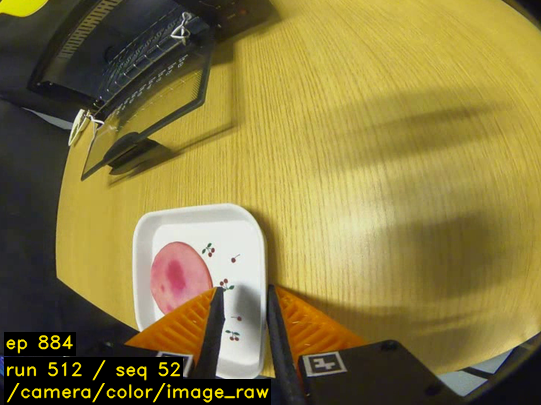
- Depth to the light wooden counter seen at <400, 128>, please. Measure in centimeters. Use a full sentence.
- The light wooden counter seen at <400, 128> lies at roughly 12.8cm from the camera.
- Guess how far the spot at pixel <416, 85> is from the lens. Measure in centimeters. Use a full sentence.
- The spot at pixel <416, 85> appears at a camera distance of 12.2cm.
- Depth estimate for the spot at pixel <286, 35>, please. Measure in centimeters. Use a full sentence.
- The spot at pixel <286, 35> has a depth from the camera of 18.0cm.
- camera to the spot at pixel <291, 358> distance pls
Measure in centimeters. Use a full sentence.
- From the lens, the spot at pixel <291, 358> is about 7.5cm away.
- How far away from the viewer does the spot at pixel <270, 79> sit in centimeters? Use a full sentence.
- From the lens, the spot at pixel <270, 79> is about 18.3cm away.
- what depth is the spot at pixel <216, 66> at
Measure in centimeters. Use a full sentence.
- The distance between the lens and the spot at pixel <216, 66> is 22.4cm.
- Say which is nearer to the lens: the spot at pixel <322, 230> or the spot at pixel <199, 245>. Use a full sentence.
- In the comparison between the spot at pixel <322, 230> and the spot at pixel <199, 245>, the closer to the camera is the spot at pixel <322, 230>.
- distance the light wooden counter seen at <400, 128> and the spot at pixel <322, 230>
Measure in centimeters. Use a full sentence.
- The 3D distance between the light wooden counter seen at <400, 128> and the spot at pixel <322, 230> comes to 9.1cm.
